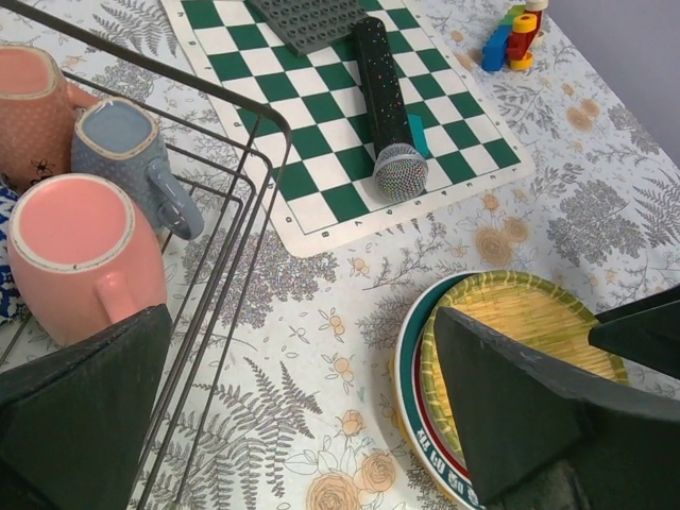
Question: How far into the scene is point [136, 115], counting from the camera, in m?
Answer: 0.271 meters

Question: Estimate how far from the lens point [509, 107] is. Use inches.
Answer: 23.3 inches

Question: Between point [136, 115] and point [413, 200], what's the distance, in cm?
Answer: 28.1 centimeters

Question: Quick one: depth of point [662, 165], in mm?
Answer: 648 millimeters

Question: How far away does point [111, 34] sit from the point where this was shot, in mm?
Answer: 434 millimeters

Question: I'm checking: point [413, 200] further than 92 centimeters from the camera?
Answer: nope

